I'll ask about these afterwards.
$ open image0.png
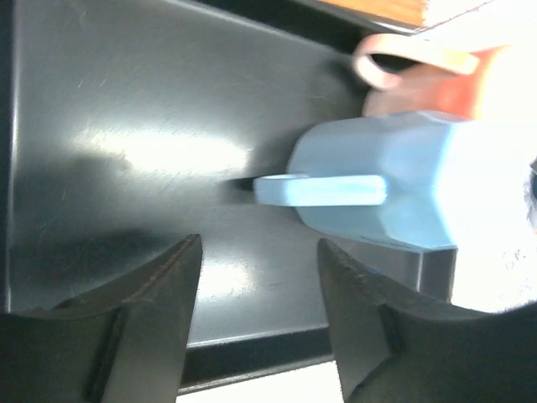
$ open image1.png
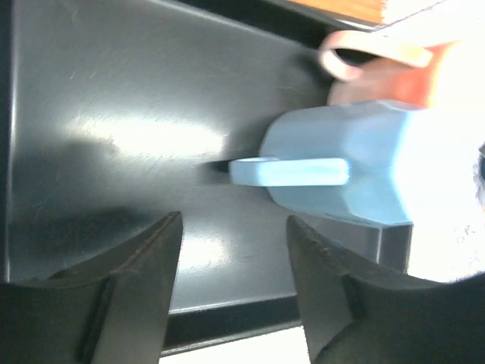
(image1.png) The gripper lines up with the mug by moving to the right.
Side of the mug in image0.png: right.
